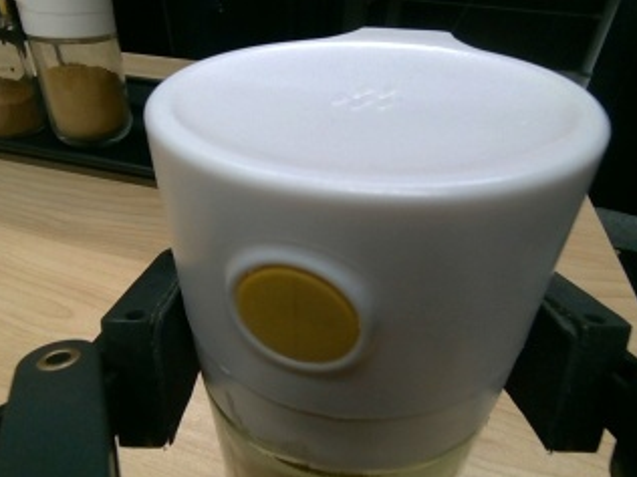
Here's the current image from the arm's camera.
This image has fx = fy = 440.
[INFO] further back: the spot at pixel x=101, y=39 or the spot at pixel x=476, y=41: the spot at pixel x=476, y=41
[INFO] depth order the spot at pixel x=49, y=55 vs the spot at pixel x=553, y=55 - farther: the spot at pixel x=553, y=55
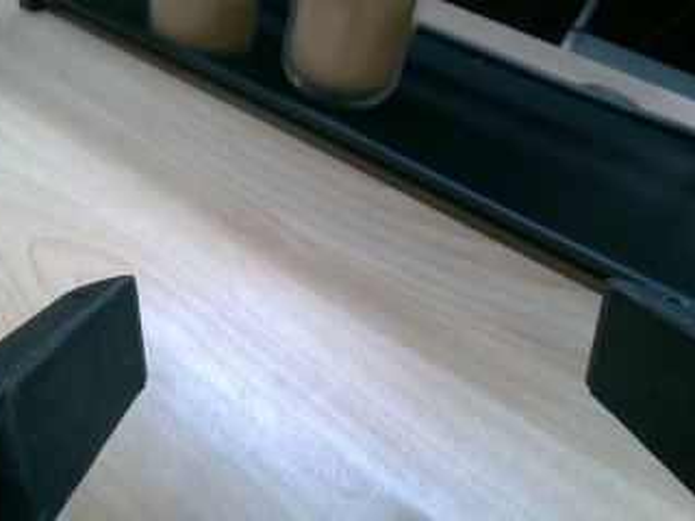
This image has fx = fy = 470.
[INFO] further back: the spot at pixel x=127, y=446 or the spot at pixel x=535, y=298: the spot at pixel x=535, y=298
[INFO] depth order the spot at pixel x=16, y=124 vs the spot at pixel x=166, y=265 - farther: the spot at pixel x=16, y=124
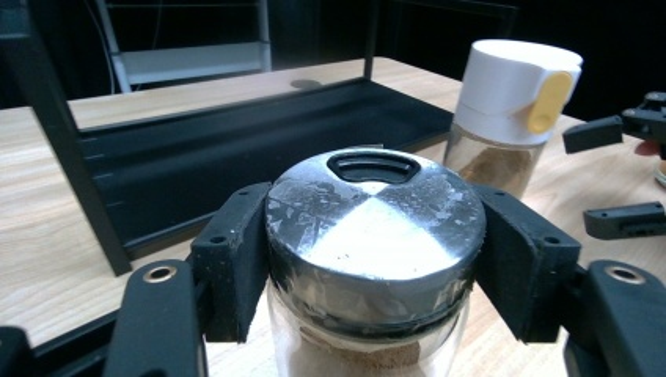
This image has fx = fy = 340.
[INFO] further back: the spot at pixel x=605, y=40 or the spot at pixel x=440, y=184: the spot at pixel x=605, y=40
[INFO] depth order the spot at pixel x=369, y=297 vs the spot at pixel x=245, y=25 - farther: the spot at pixel x=245, y=25
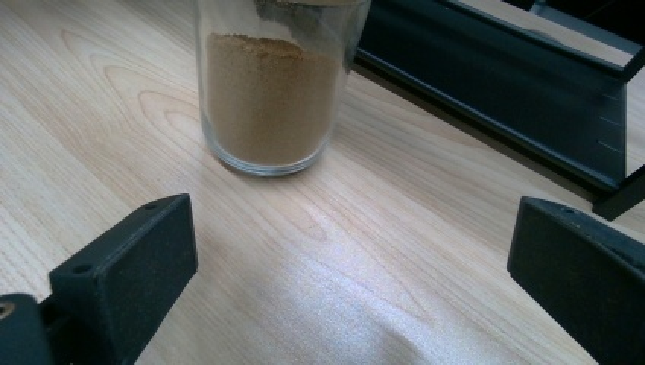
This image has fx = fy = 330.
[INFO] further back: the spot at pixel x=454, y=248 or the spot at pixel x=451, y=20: the spot at pixel x=451, y=20
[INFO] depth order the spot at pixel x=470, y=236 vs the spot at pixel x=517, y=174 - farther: the spot at pixel x=517, y=174
